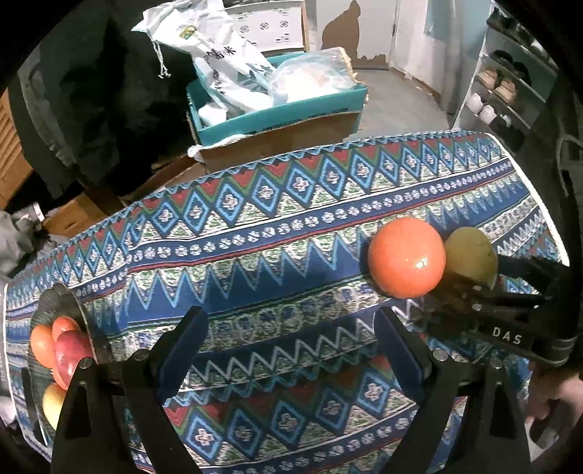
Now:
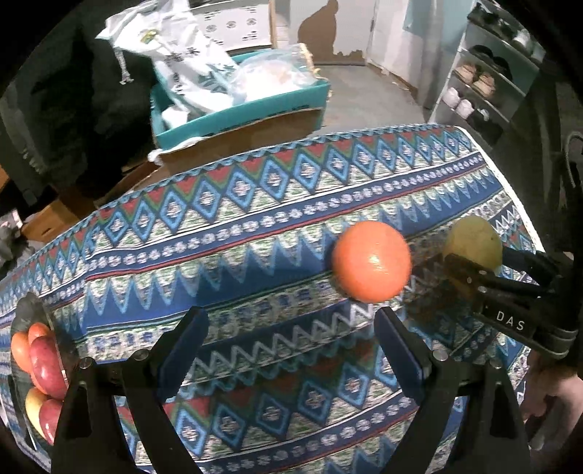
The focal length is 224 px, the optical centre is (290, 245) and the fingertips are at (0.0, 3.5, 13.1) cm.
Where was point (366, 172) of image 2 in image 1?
[413, 175]
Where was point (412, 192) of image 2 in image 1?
[453, 195]
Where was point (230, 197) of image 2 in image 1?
[289, 192]
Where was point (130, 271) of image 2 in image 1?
[183, 263]
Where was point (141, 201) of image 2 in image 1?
[192, 192]
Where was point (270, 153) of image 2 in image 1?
[327, 151]
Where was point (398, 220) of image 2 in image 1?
[443, 221]
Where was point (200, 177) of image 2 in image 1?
[257, 171]
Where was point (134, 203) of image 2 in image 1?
[184, 194]
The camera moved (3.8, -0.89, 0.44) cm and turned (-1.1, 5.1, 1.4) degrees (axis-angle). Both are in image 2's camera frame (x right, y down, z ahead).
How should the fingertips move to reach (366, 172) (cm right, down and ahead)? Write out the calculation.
Match in image 1: (413, 175)
Lens distortion: too large to triangulate
Depth by eye ≈ 23.6 cm
Right of the camera ≈ 8.7 cm
Down from the camera ≈ -8.4 cm
From the fingertips = (right, down, depth) - fingertips = (8.7, -8.4, 23.6) - (0.0, 3.5, 13.1) = (8.7, -11.9, 10.5) cm
If I closed now, would that point be between the fingertips? no
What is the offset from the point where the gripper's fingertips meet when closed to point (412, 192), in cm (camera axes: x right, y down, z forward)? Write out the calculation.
Match in image 1: (453, 195)
Lens distortion: too large to triangulate
Depth by eye ≈ 23.7 cm
Right of the camera ≈ 14.8 cm
Down from the camera ≈ -6.5 cm
From the fingertips = (right, down, depth) - fingertips = (14.8, -6.5, 23.7) - (0.0, 3.5, 13.1) = (14.8, -10.0, 10.6) cm
If I closed now, would that point be between the fingertips? no
